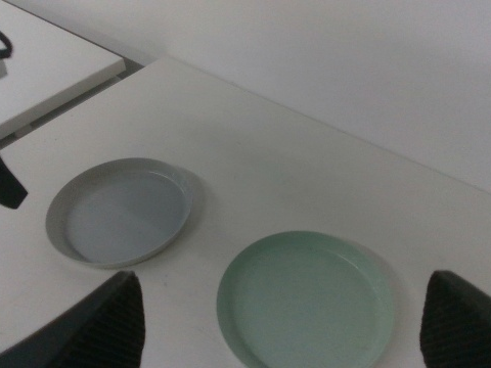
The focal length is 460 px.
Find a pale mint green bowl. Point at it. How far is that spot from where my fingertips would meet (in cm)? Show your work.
Where the fingertips would meet: at (284, 306), depth ≈ 11.9 cm
Pale mint green bowl: at (305, 301), depth ≈ 51.6 cm
Ahead = object depth - fingertip depth = 51.6 - 11.9 = 39.7 cm
Right of the fingertips ≈ 4.5 cm
Down from the fingertips ≈ 10.0 cm
Total distance = sqrt(ahead^2 + right^2 + down^2) = sqrt(39.7^2 + 4.5^2 + 10.0^2) = 41.2 cm
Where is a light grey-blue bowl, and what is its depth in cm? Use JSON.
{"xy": [123, 213], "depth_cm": 61.3}
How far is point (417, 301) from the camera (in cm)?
51.9
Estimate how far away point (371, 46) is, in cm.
61.5
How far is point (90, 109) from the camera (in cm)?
77.6
